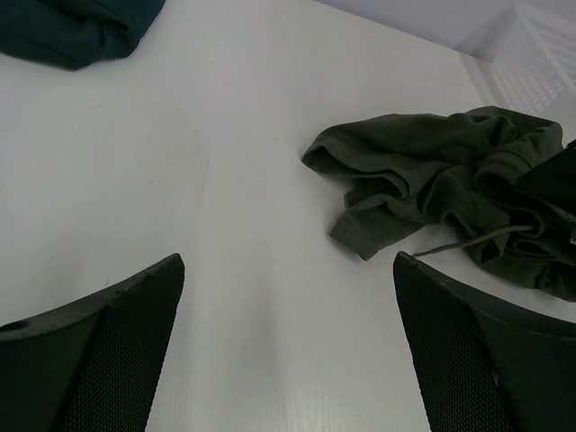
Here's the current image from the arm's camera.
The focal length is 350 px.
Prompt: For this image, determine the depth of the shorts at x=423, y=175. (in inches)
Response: About 14.2 inches

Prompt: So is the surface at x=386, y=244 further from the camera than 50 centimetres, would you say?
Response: No

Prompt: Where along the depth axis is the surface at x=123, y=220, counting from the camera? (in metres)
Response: About 0.289 metres

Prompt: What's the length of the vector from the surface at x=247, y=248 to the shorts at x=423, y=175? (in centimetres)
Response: About 19.4 centimetres

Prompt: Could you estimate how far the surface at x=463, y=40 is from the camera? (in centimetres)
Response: About 68.0 centimetres

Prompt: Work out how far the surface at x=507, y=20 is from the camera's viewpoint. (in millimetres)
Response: About 639 millimetres

